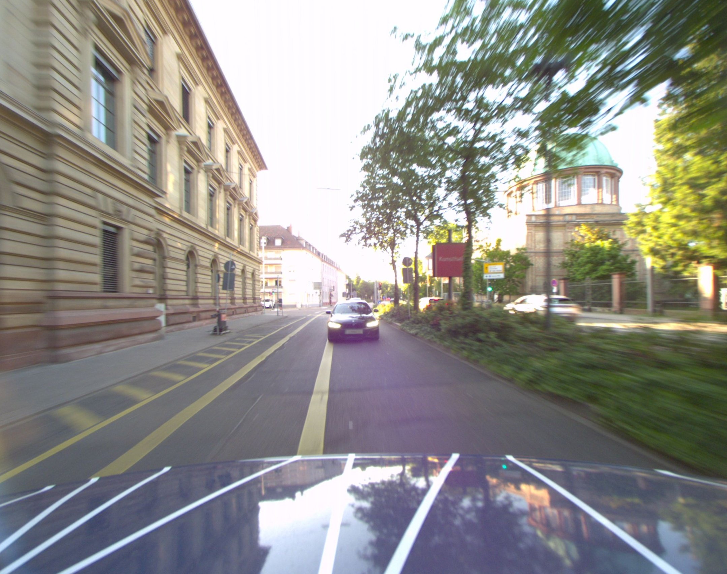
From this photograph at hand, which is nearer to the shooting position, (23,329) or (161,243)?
(23,329)

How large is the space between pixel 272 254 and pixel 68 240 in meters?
51.9

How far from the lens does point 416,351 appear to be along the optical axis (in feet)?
30.2

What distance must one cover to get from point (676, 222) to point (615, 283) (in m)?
10.5

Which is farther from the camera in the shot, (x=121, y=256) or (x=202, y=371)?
(x=121, y=256)

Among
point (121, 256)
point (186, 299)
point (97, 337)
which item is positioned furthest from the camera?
point (186, 299)

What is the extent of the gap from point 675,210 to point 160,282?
2495 centimetres

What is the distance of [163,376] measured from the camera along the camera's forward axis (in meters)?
7.08

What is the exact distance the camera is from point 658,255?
1947 cm

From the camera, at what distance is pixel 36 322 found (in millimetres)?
6955

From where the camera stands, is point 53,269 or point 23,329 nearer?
point 23,329

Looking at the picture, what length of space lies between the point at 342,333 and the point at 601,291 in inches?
1246

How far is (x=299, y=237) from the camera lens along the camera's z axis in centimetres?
6149

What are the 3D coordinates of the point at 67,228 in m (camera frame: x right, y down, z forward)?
(-7.67, -1.51, 7.72)

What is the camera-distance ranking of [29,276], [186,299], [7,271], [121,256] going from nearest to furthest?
[7,271], [29,276], [121,256], [186,299]

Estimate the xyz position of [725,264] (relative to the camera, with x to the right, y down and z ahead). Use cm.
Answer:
(2036, -125, 1822)

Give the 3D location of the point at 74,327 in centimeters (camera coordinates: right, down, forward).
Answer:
(-741, 104, 752)

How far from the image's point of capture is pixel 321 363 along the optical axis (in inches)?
311

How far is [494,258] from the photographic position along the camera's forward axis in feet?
120

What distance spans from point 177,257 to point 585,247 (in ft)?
113

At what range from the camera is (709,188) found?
597 inches

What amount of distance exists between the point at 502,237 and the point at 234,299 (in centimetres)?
3419

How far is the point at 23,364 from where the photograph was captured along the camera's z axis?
21.6 feet
